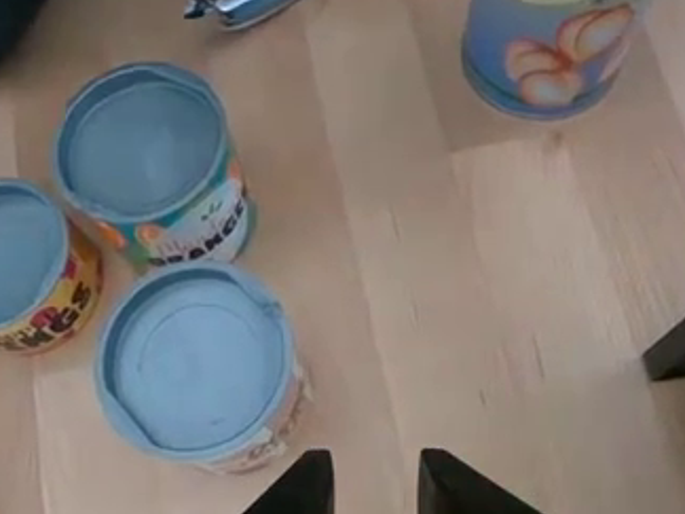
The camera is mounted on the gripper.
Q: Looking from the camera, on which side of the tomato can at (9, 271) would you fail to find the silvery-topped tin can at (144, 157), right or left?
A: Left
Q: Which direction, right or left, is a sideways-moving arm going if it passes over the tomato can at (9, 271) before the silvery-topped tin can at (144, 157)?
A: Right
Q: Using screen coordinates where y increases downward, is the dy needed to move a cursor from the silvery-topped tin can at (144, 157) to the tomato can at (9, 271) negative or positive?
A: Positive
